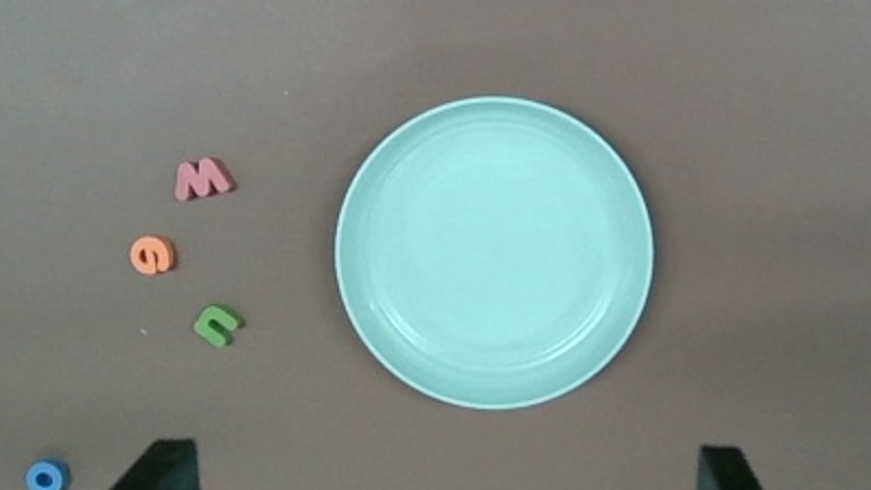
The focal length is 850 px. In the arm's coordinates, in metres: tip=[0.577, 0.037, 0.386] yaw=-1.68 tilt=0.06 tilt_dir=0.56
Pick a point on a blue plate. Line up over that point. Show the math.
Blue plate: at (493, 239)
Spot straight below the gripper: (510, 207)
Error right in the image ~ -0.012 m
Error up in the image ~ -0.021 m
Image right, in the arm's axes = (cos(yaw), sin(yaw)) = (cos(-1.68), sin(-1.68)) = (-0.109, -0.994)
Image up, in the arm's axes = (-sin(yaw), cos(yaw)) = (0.994, -0.109)
Move = error right * image right + error up * image up = -0.012 * (-0.109, -0.994) + (-0.021) * (0.994, -0.109) = (-0.020, 0.014) m
Goal = tip + move = (0.577, 0.037) + (-0.020, 0.014) = (0.557, 0.051) m
Length of the move = sqrt((-0.020)**2 + 0.014**2) = 0.024 m
Already lined up (within 0.02 m)? 0.024 >= 0.02, so no
